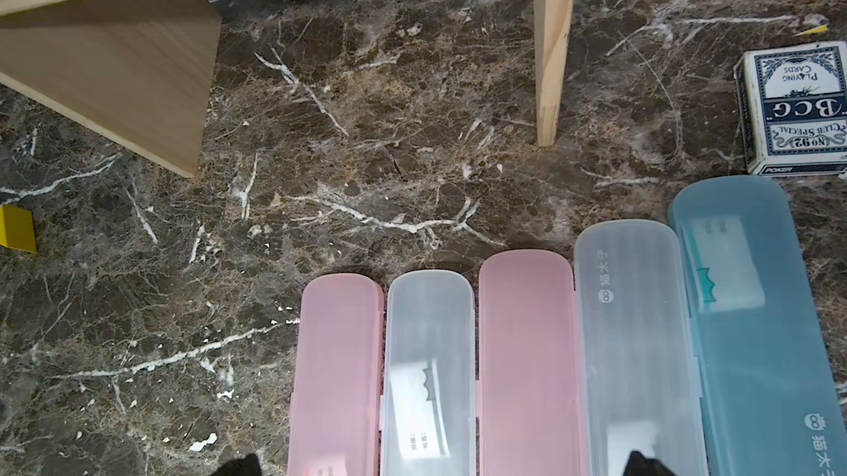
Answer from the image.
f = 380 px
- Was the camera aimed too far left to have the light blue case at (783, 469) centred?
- yes
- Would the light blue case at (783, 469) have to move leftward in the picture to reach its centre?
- yes
